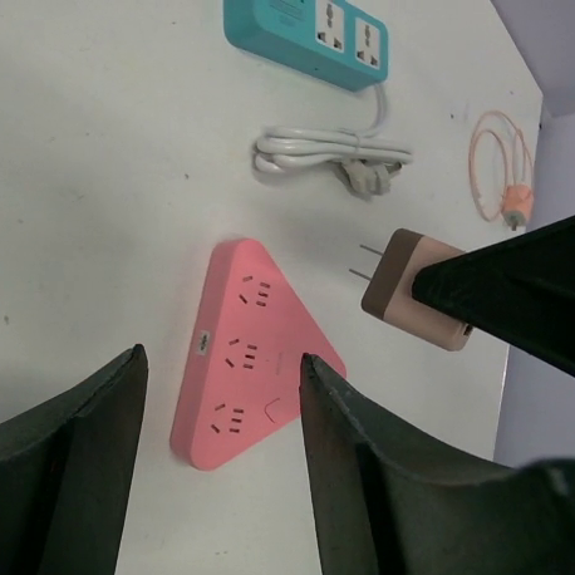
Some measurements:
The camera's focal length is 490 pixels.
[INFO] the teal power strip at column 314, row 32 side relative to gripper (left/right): right
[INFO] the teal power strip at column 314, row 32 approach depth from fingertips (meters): 0.295
